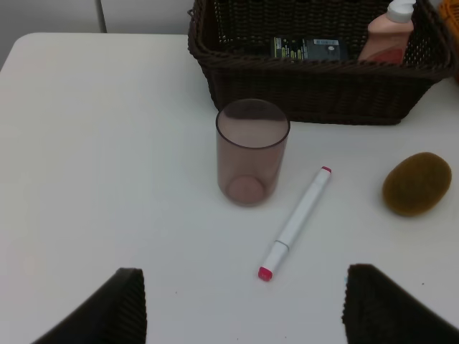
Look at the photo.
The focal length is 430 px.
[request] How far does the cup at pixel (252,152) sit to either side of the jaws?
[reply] 15mm right
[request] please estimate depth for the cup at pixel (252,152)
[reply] 384mm
